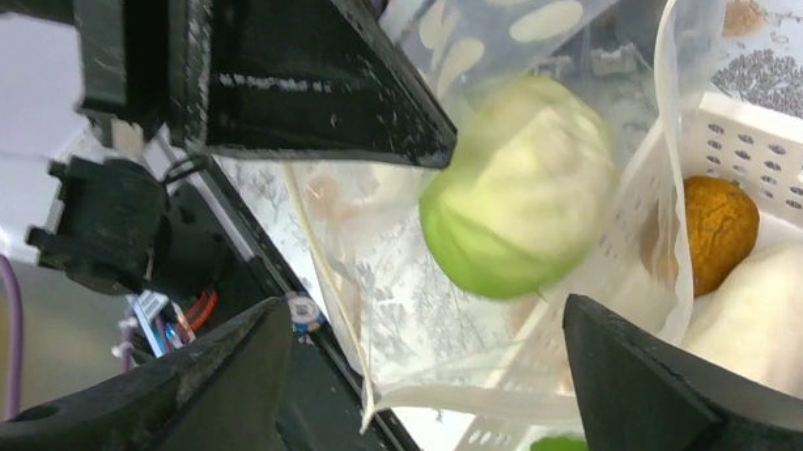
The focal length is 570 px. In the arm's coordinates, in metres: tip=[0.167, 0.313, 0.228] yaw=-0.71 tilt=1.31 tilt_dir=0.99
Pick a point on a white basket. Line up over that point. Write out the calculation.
White basket: at (744, 140)
Where the gripper would land: (593, 401)
Offset right in the image: about 0.101 m
Offset up in the image: about 0.113 m
Image right, in the arm's axes = (cos(yaw), sin(yaw)) = (cos(-0.71), sin(-0.71)) = (0.758, -0.652)
Image up, in the arm's axes = (-sin(yaw), cos(yaw)) = (0.652, 0.758)
Move = offset right * image right + offset up * image up = 0.101 * (0.758, -0.652) + 0.113 * (0.652, 0.758) = (0.150, 0.020) m
Target = tip + move = (0.167, 0.313) + (0.150, 0.020) = (0.317, 0.333) m
Length of the move = sqrt(0.150^2 + 0.020^2) = 0.151 m
Lined up already (within 0.02 m)? 0.151 >= 0.02, so no
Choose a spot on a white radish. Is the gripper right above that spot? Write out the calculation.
White radish: at (756, 334)
Where the gripper would land: (593, 401)
Offset right in the image: about 0.087 m
Offset up in the image: about 0.018 m
Image right, in the arm's axes = (cos(yaw), sin(yaw)) = (cos(-0.71), sin(-0.71)) = (0.758, -0.652)
Image up, in the arm's axes = (-sin(yaw), cos(yaw)) = (0.652, 0.758)
Move = offset right * image right + offset up * image up = 0.087 * (0.758, -0.652) + 0.018 * (0.652, 0.758) = (0.078, -0.043) m
Target = tip + move = (0.167, 0.313) + (0.078, -0.043) = (0.245, 0.270) m
Length of the move = sqrt(0.078^2 + (-0.043)^2) = 0.089 m
Lined up (within 0.02 m)? 0.089 >= 0.02, so no
